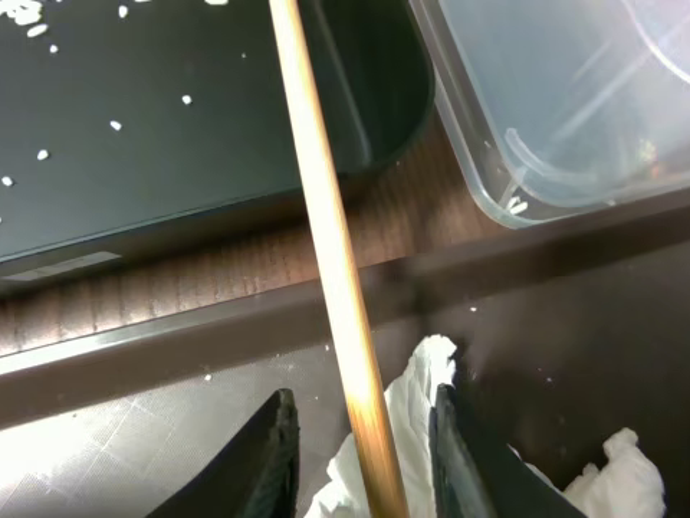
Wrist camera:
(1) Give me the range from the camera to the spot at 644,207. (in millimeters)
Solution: Roughly 133 mm from the viewpoint.
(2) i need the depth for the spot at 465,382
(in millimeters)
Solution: Looks like 129 mm.
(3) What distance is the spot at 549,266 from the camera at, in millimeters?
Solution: Roughly 138 mm.
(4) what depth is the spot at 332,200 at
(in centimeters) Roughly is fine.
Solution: 9 cm.
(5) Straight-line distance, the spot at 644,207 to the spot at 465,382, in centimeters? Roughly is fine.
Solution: 7 cm or so.
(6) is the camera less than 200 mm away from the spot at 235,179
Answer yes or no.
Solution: Yes
